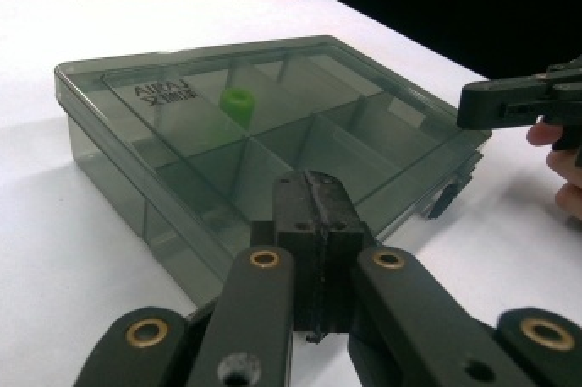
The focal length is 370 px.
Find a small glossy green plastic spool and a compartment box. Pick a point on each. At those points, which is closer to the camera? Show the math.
Small glossy green plastic spool: at (237, 103), depth ≈ 17.8 cm
Compartment box: at (197, 122), depth ≈ 15.3 cm
Comparison: 15.3 < 17.8
Closer to the camera: compartment box
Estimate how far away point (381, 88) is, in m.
0.254
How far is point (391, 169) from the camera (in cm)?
16.8
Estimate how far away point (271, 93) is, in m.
0.199
